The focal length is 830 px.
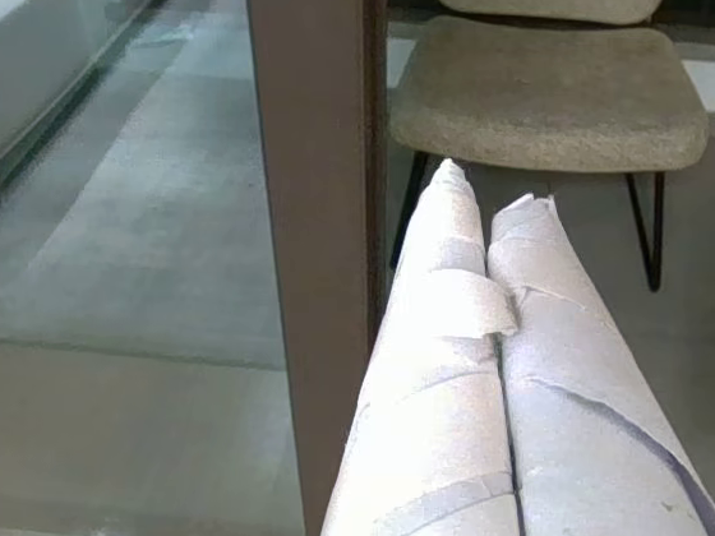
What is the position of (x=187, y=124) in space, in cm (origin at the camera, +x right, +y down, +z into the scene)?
(-11.9, -10.1, 59.9)

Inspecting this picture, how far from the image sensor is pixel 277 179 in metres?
0.600

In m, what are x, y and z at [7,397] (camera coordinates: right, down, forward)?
(-0.367, 0.138, 0.891)

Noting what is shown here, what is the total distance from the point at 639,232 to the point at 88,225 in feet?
4.899

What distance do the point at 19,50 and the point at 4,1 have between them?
1.38 inches

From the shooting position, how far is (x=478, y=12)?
6.696ft

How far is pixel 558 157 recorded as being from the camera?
1.615 m

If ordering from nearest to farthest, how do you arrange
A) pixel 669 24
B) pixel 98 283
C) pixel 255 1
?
pixel 255 1
pixel 98 283
pixel 669 24

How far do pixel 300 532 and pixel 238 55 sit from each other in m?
0.626

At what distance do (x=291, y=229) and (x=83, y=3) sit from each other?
0.206 m

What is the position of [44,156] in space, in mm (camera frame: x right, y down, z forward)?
(-238, -85, 652)

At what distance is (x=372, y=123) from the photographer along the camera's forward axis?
577 millimetres

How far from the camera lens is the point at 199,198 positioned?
64.5 centimetres

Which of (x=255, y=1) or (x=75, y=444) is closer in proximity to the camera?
(x=255, y=1)

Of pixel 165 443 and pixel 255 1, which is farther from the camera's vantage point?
pixel 165 443

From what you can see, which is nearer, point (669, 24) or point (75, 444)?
point (75, 444)

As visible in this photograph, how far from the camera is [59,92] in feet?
1.989

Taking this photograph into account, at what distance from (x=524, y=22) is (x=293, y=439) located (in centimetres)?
147.1

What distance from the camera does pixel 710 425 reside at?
1496mm

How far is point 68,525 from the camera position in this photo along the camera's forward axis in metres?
1.066

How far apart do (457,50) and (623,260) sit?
0.603 meters

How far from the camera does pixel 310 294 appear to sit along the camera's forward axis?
2.205 feet

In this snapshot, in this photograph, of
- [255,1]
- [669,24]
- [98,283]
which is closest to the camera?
[255,1]
